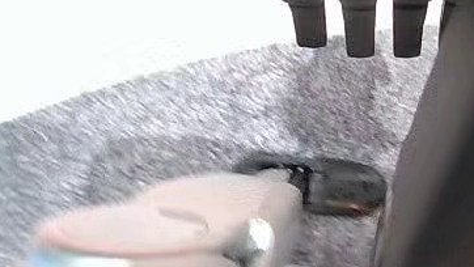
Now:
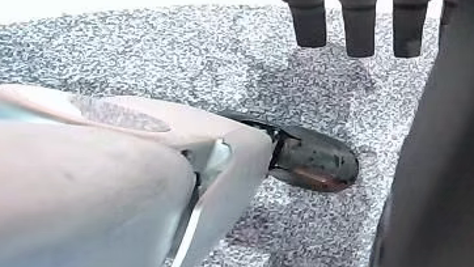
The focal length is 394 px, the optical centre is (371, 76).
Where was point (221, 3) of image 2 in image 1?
[231, 51]
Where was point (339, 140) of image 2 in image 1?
[364, 164]
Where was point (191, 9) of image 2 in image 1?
[202, 64]
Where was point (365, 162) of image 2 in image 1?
hidden
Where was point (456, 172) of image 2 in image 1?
on the gripper
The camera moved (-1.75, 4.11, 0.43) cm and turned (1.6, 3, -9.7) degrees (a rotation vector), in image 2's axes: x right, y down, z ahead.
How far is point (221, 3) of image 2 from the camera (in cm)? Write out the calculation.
In image 1: (231, 51)
Lens distortion: small
Without the rotation = (231, 51) rotated by (-1.6, -3, 9.7) degrees = (213, 36)
Shift in y = 36 - 3 = 33 px
Pixels from centre = 36 - 76 = -40 px
Depth = (focal length * move down - pixels from centre * move ahead) / shift = (394 * 4.11 - (-40) * 0.43) / 33 = (1619.34 - (-17.2)) / 33 = 1636.54 / 33 = 49.6 cm
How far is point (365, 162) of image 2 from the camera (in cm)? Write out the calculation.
In image 1: hidden, so can't triangulate
Depth by eye ~ 50.9 cm
